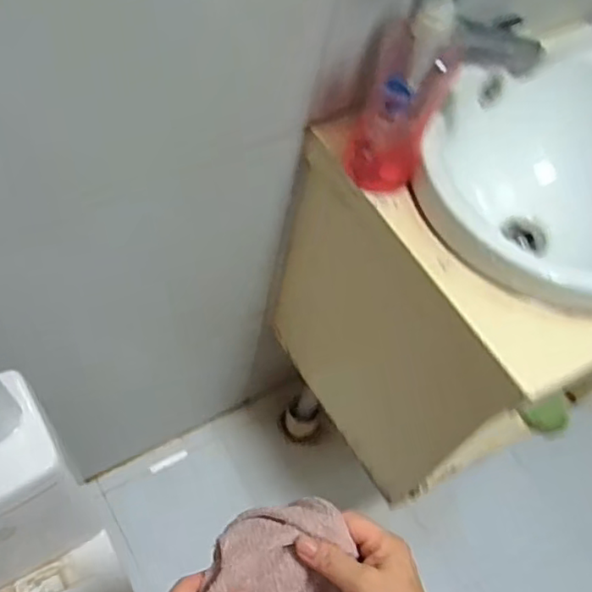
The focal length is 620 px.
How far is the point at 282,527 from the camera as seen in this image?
43.4 centimetres

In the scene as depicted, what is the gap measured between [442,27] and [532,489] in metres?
1.170

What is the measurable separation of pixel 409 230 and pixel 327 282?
0.773 ft

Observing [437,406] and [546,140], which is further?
[546,140]

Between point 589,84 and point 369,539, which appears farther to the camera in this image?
point 589,84

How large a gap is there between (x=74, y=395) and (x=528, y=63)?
746 millimetres

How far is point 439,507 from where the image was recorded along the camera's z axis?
4.727 ft

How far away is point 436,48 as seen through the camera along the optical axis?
27.29 inches

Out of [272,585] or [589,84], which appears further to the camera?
[589,84]

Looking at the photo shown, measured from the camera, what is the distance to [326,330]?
3.480ft

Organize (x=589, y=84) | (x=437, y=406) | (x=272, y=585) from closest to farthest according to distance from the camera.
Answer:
(x=272, y=585), (x=437, y=406), (x=589, y=84)

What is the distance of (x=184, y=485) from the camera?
4.538 ft

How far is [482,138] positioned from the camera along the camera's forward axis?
1.059 meters

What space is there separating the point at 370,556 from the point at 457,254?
0.425 meters

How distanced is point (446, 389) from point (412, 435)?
156 mm

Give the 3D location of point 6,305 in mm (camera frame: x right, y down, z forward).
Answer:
(-431, 15, 885)

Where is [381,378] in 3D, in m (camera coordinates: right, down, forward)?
(0.127, 0.134, 0.970)

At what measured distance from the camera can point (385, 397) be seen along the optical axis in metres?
0.975

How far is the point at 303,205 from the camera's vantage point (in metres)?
0.979

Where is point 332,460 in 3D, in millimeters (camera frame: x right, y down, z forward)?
(85, 396, 1442)

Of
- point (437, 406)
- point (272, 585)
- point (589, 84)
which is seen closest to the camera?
point (272, 585)

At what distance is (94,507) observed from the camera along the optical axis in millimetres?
1255

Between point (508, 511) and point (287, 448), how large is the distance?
56.3 cm
